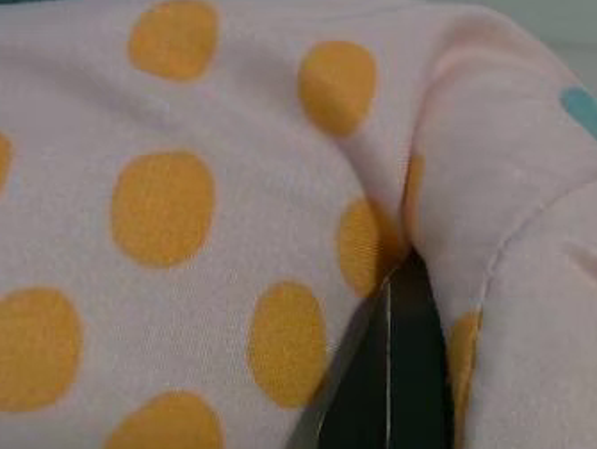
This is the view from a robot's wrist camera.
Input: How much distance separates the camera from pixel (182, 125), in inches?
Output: Looks like 3.8 in.
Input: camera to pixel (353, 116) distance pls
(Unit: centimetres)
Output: Close to 10.0 cm.
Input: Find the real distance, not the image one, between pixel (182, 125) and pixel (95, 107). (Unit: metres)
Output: Around 0.011 m, point to point.
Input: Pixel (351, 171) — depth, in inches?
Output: Approximately 4.0 in.
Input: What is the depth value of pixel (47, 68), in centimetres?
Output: Somewhere near 10.0 cm.
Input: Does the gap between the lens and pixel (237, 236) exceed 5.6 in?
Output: no
